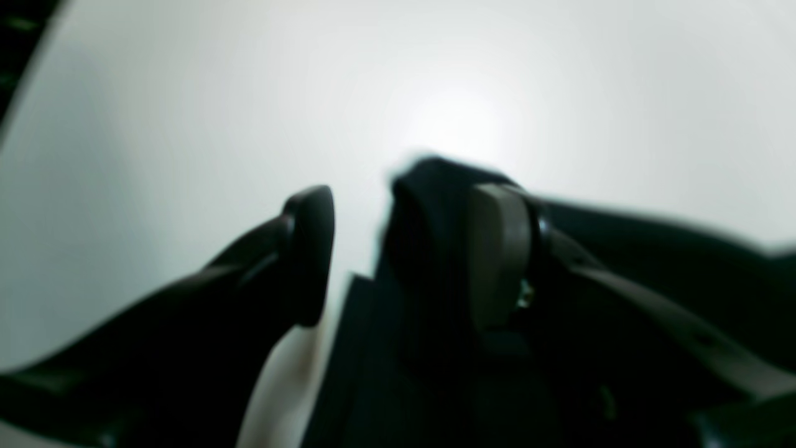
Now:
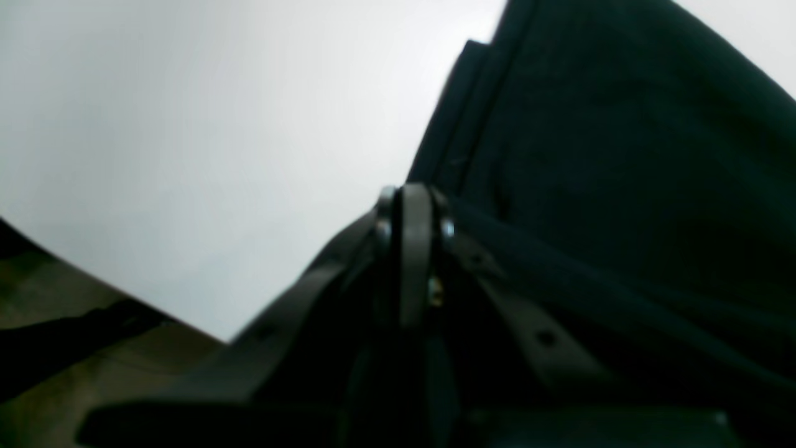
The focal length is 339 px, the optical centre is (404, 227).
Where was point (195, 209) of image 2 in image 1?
out of view
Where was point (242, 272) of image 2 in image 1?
out of view
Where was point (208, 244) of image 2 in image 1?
out of view
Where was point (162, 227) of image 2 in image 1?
out of view
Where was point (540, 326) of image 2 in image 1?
on the gripper
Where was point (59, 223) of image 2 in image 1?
out of view
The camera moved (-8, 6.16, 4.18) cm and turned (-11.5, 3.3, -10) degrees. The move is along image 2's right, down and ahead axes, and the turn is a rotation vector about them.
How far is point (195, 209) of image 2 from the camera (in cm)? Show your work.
Match in image 1: out of view, so can't triangulate
Depth ≈ 13.3 cm
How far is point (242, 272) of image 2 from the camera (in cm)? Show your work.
Match in image 1: out of view, so can't triangulate
Depth ≈ 13.4 cm
